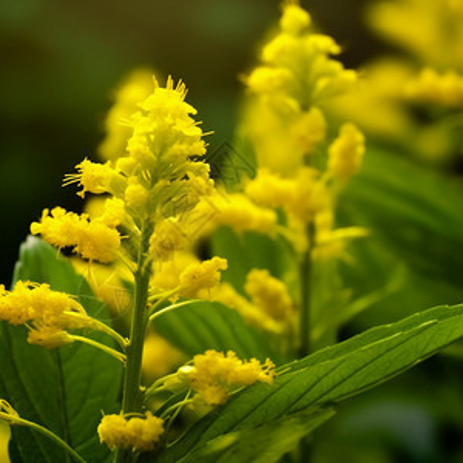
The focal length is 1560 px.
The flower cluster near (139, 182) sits 0.301 m from the camera.
